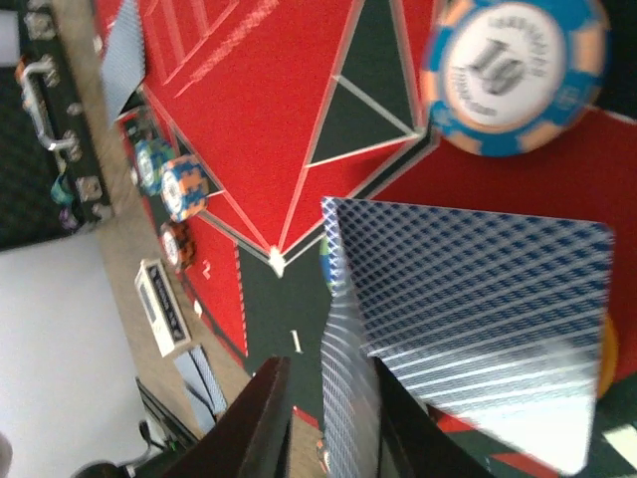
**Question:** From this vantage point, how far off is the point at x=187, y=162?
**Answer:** 0.247 m

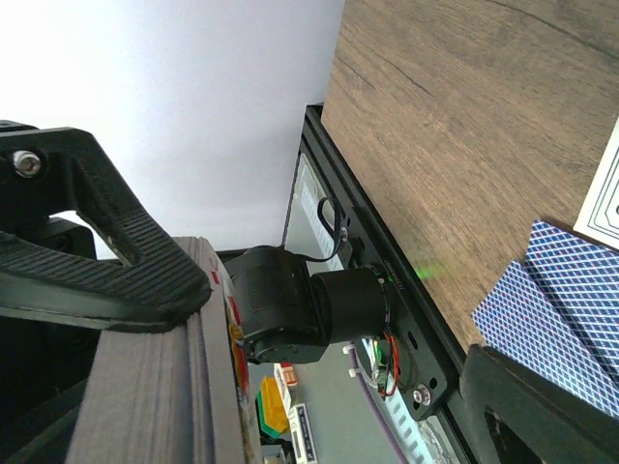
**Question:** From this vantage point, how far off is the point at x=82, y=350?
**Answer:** 0.133 m

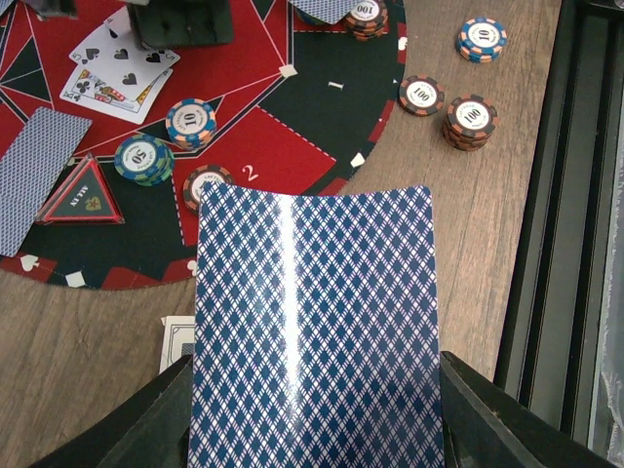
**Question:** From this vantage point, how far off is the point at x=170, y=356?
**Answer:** 0.255 m

